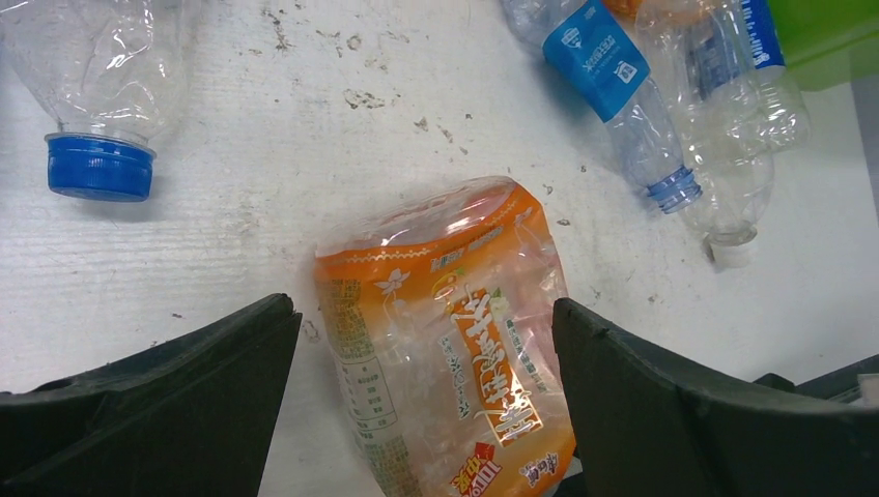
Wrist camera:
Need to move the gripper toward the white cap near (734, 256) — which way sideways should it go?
Right
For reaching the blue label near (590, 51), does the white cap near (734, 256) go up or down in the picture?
Up
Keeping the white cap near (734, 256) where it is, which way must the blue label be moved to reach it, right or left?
Right
